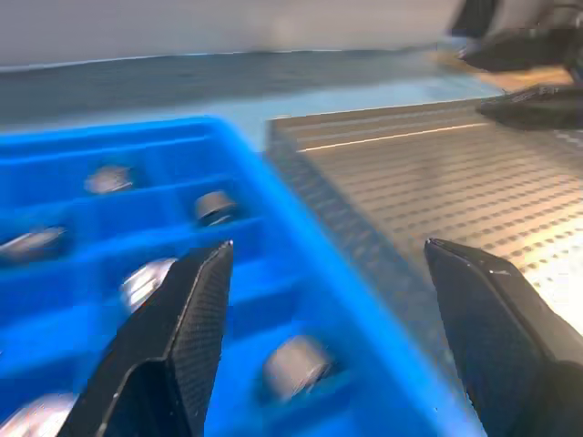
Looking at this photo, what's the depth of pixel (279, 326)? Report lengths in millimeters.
190

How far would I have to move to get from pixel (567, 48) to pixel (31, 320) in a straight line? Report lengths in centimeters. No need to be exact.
35

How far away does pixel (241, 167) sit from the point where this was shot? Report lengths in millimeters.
248

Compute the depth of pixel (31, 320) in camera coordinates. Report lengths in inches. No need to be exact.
7

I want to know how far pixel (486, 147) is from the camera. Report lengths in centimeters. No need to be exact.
44

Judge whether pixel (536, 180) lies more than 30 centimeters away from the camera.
yes

